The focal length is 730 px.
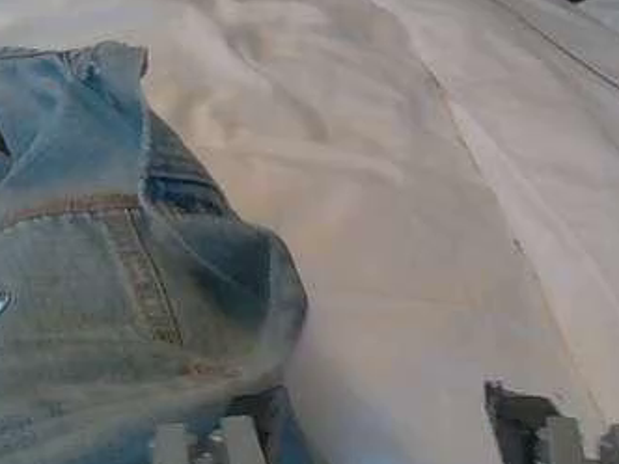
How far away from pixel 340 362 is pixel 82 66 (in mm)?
190

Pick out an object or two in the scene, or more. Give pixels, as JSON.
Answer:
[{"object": "denim", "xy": [6, 278]}]

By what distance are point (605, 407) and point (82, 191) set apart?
269 millimetres

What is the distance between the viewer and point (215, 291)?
0.291m

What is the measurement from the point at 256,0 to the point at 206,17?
21.4cm

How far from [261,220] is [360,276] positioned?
0.072 metres

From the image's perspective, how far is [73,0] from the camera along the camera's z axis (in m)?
0.686

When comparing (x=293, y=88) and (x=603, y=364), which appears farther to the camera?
(x=293, y=88)

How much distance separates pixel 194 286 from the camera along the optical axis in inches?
11.23

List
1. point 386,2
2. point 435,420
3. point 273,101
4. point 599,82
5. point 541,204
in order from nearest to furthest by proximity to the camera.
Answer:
point 435,420 < point 541,204 < point 273,101 < point 599,82 < point 386,2

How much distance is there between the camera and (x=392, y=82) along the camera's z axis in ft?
2.356

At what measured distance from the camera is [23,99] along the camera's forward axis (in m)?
0.379

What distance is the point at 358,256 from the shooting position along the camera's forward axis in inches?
16.81

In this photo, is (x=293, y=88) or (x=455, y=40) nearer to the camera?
(x=293, y=88)

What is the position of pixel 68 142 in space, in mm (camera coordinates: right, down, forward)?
(-110, -41, 340)

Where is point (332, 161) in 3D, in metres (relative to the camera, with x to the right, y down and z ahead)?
(0.018, -0.051, 0.531)

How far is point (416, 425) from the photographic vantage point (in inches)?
12.74

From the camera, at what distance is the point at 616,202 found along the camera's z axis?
1.678 ft
